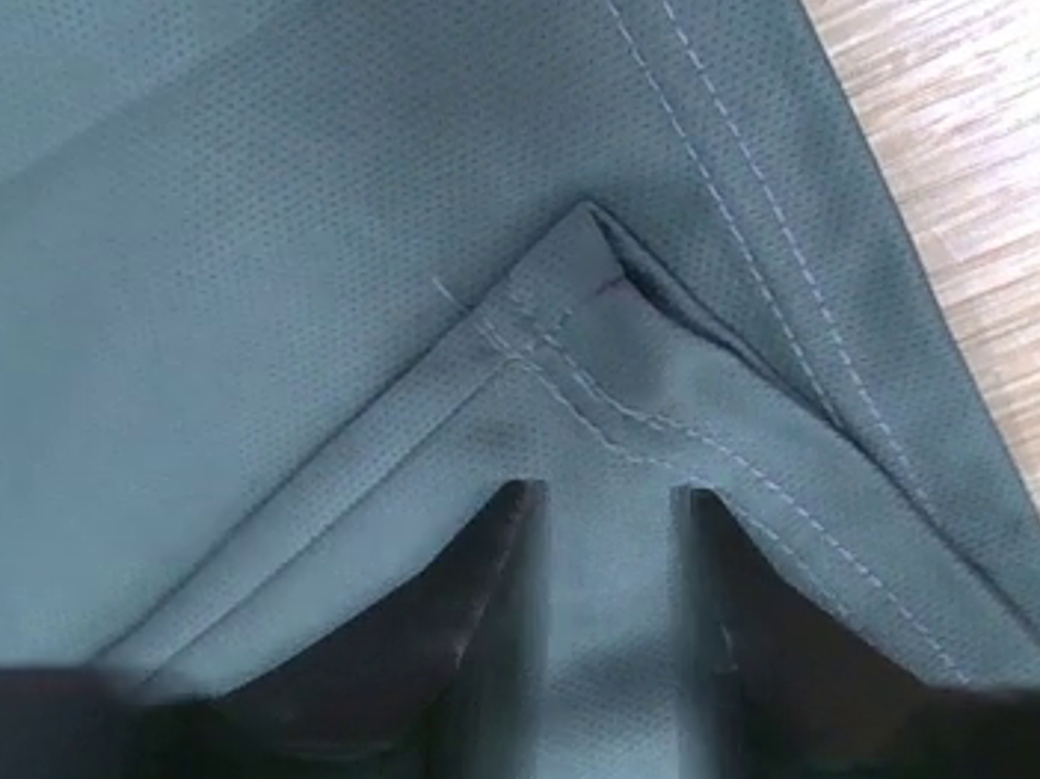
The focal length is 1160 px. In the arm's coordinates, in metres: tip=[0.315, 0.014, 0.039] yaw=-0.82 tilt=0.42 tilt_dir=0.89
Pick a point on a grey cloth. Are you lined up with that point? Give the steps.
Grey cloth: pixel (259, 119)
Where the gripper would land: (616, 411)
Offset right in the picture ≈ -0.047 m
Offset up in the picture ≈ 0.043 m
Picture right, in the arm's axes = (cos(yaw), sin(yaw)) = (cos(-0.82), sin(-0.82)) = (0.682, -0.731)
Picture up, in the arm's axes = (-sin(yaw), cos(yaw)) = (0.731, 0.682)
Move = offset right × picture right + offset up × picture up = -0.047 × (0.682, -0.731) + 0.043 × (0.731, 0.682) = (-0.001, 0.064) m
Goal = tip + move = (0.315, 0.014) + (-0.001, 0.064) = (0.314, 0.078) m
Length of the move = √((-0.001)² + 0.064²) = 0.064 m
Lined up (within 0.02 m)? 0.064 ≥ 0.02, so no
